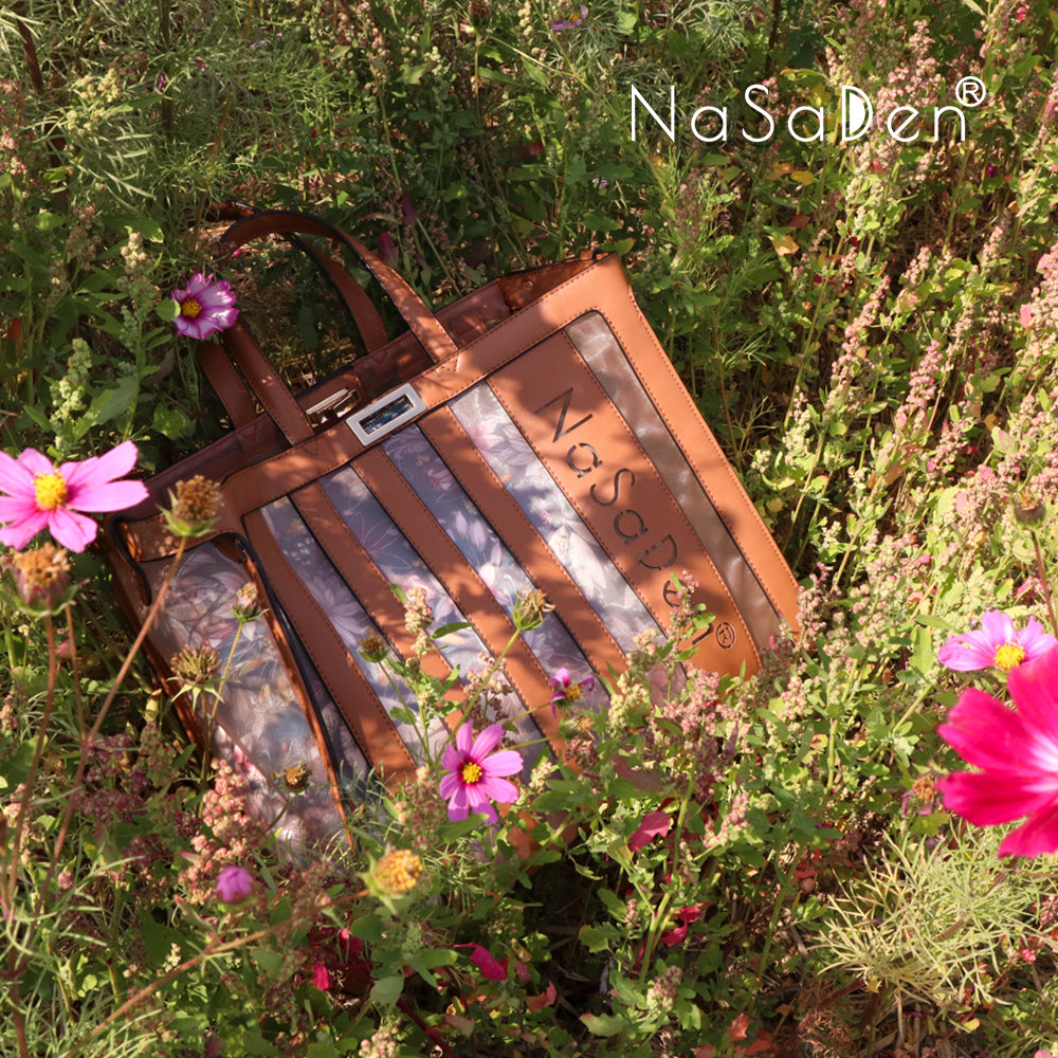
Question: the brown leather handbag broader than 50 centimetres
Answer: no

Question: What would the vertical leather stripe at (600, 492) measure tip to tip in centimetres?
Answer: around 23.9 centimetres

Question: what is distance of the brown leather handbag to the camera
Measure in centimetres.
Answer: around 98.0 centimetres

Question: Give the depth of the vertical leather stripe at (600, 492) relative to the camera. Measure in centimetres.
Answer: around 99.6 centimetres

